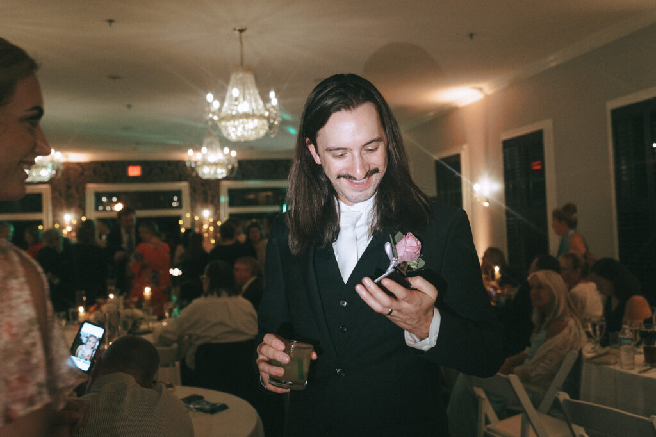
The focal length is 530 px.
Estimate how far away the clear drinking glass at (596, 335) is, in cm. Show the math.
Edge pixels: (595, 320), (595, 350)
True size: about 20.3 cm
Apparent size = 350 - 320 = 30 px
Depth = focal length * true size / apparent size = 530 * 20.3 / 30 = 358.6 cm
